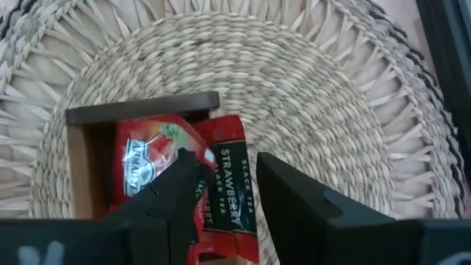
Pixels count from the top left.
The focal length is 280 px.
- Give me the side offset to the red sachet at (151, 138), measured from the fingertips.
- 3.3 cm left
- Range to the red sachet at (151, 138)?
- 12.8 cm
